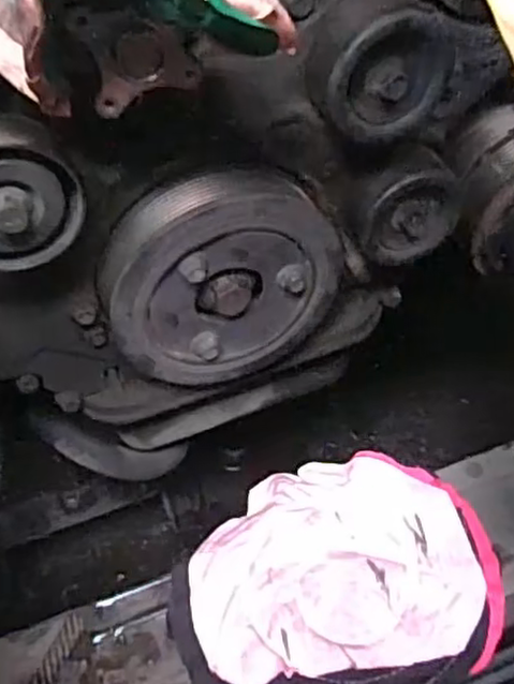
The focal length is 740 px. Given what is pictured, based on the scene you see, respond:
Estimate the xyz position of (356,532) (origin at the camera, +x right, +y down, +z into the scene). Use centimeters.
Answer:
(6.1, 11.7, 45.2)

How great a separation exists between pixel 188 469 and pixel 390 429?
0.298 metres

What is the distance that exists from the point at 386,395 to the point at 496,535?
61.3 cm

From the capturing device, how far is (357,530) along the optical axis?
453 millimetres

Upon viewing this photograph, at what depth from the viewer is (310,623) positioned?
1.372ft

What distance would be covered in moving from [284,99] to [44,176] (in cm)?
14.2

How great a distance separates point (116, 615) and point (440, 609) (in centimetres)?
19.1

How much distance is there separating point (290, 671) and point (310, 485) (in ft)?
0.396

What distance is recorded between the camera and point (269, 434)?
106.5cm

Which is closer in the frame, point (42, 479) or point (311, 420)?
point (42, 479)

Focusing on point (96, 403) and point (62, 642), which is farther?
point (96, 403)

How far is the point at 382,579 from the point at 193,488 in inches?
23.73

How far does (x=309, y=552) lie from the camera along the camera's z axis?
44.2 centimetres

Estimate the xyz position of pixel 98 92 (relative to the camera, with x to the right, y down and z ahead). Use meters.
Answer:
(-0.071, -0.112, 0.335)

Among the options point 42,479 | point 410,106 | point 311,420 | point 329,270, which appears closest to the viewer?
point 410,106

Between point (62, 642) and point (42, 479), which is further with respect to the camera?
point (42, 479)

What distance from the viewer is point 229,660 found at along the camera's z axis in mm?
411

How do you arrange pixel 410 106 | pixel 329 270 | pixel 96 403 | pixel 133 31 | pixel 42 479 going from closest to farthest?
pixel 133 31 → pixel 410 106 → pixel 329 270 → pixel 96 403 → pixel 42 479

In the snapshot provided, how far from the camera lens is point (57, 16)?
30.6cm

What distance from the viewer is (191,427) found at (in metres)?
0.621

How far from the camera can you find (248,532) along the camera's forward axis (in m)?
0.456

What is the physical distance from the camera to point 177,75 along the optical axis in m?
0.341

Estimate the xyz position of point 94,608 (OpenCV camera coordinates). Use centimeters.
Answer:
(-9.7, 16.0, 44.2)
